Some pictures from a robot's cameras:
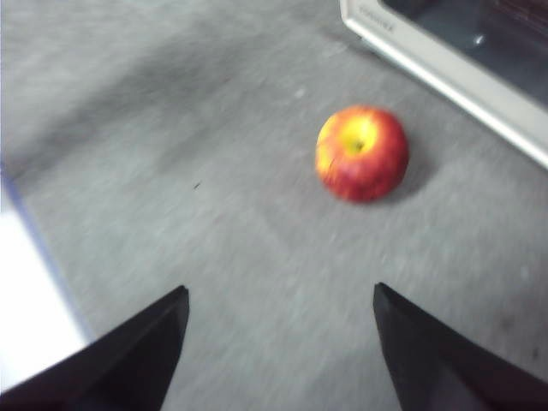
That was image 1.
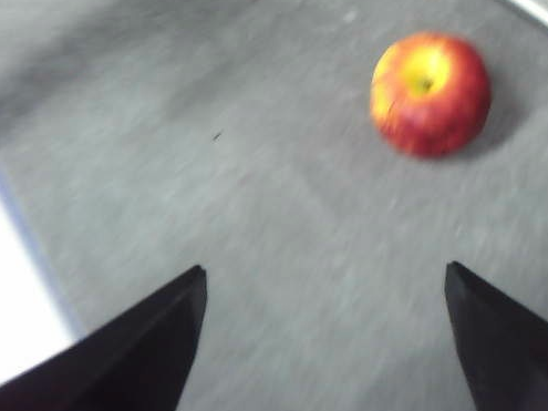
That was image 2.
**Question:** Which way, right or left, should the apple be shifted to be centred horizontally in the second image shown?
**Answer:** Left.

